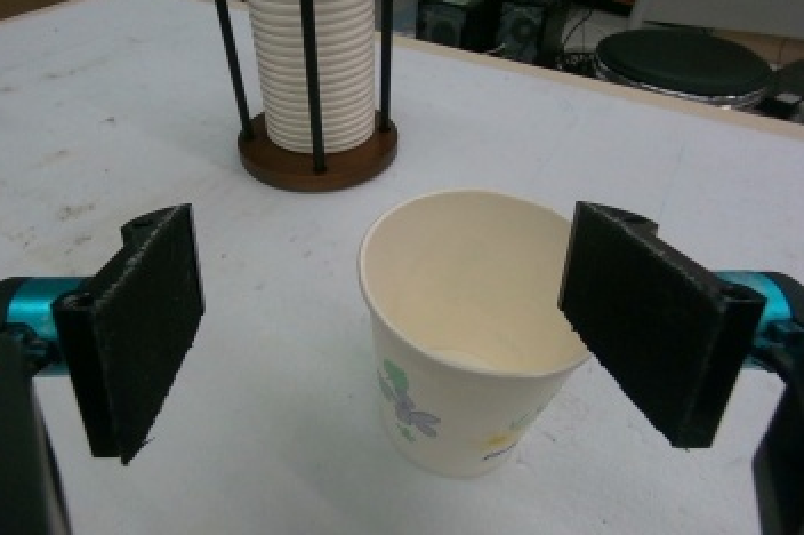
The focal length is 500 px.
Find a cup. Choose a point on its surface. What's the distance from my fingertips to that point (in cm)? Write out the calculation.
Where the fingertips would meet: at (381, 289), depth ≈ 11.2 cm
Cup: at (478, 346), depth ≈ 19.6 cm
Forward = object depth - fingertip depth = 19.6 - 11.2 = 8.4 cm
Right of the fingertips ≈ 4.5 cm
Down from the fingertips ≈ 2.8 cm
Straight-line distance = √(forward² + right² + down²) = √(8.4² + 4.5² + 2.8²) = 9.9 cm
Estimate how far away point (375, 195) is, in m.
0.295
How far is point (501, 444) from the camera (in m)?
0.155
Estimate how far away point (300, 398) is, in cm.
19.8
